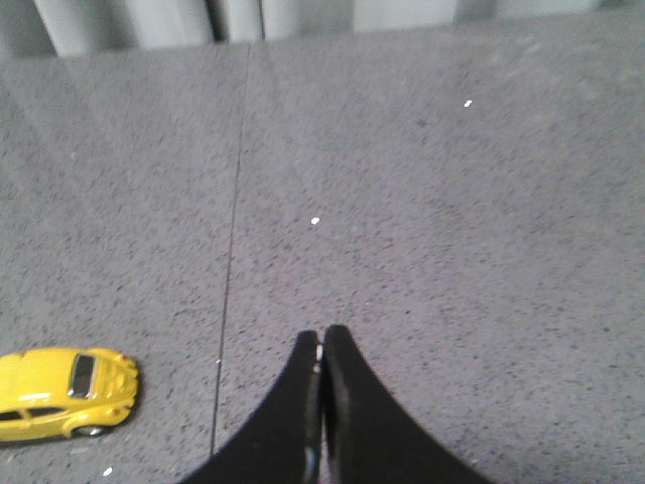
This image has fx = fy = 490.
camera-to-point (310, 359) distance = 9.6 cm
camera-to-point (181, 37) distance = 57.7 cm
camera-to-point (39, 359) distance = 27.4 cm
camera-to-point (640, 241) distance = 34.6 cm
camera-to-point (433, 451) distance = 6.7 cm
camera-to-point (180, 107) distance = 49.5 cm
